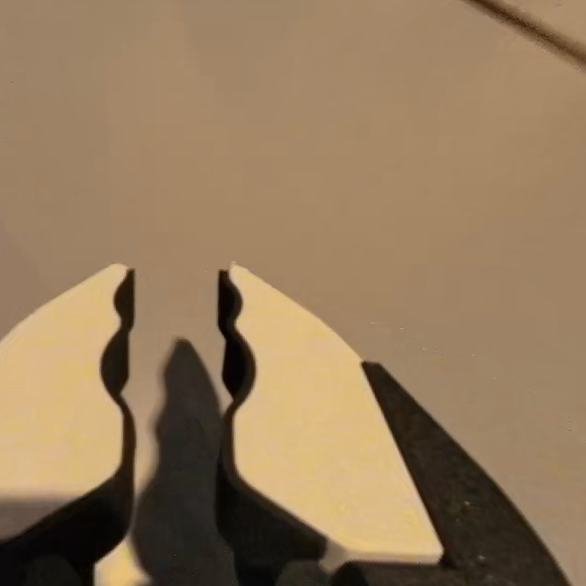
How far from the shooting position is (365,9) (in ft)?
1.127

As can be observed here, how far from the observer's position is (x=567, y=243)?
0.279 m

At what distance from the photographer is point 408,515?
7.0cm

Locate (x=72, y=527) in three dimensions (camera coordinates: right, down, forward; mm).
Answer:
(-30, 32, 62)

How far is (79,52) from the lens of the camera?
9.54 inches

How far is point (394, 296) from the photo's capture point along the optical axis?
0.747 feet

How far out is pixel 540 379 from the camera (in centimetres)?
22.9

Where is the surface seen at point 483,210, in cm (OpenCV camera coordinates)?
(8.7, -4.0, 27.4)

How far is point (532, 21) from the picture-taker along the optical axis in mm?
395

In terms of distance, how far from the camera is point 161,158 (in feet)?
0.739

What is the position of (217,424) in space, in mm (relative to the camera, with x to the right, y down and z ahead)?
(-28, 46, 172)

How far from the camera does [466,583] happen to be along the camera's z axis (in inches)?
2.51
